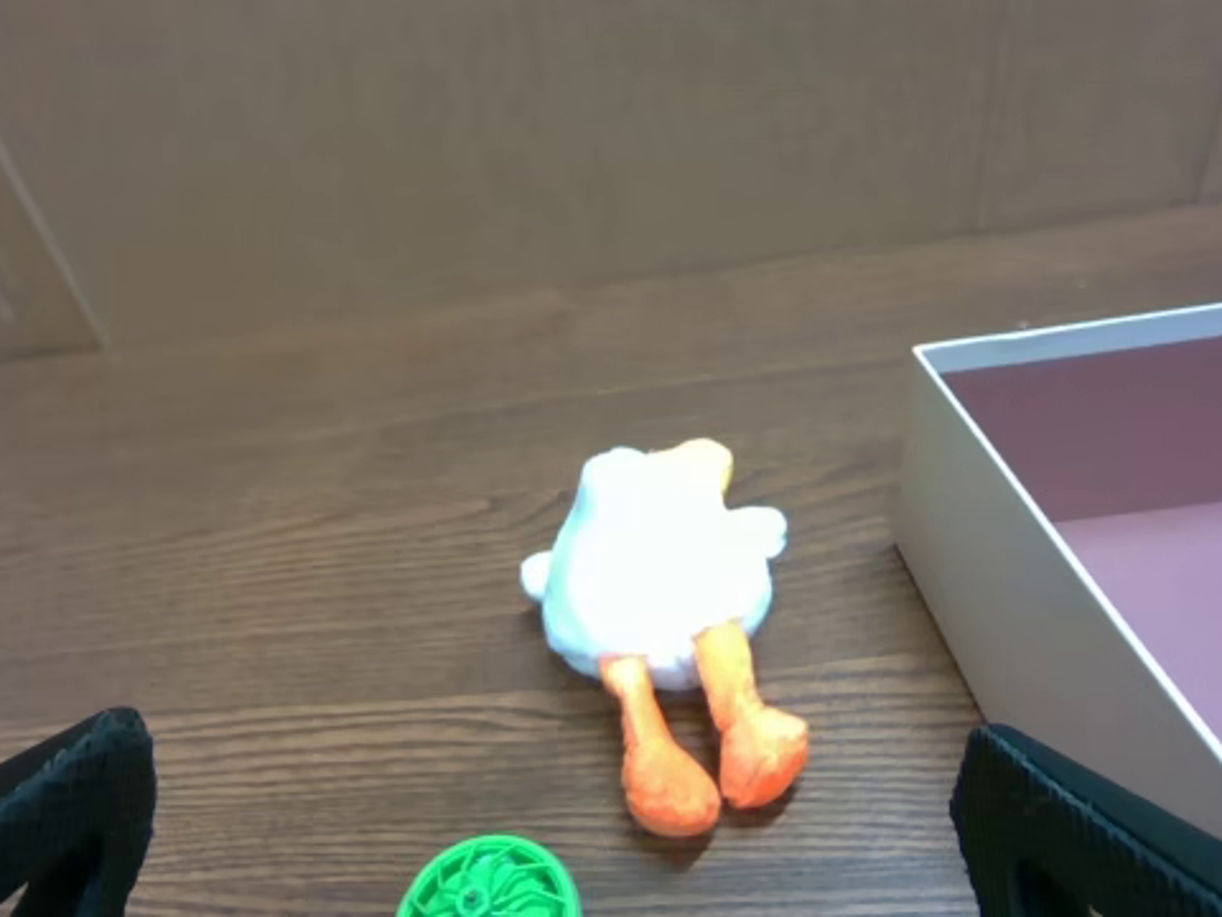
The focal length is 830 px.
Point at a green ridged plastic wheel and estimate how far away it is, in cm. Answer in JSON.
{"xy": [497, 877], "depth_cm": 22.5}
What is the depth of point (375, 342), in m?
0.584
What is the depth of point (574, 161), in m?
0.558
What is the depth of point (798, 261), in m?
0.581
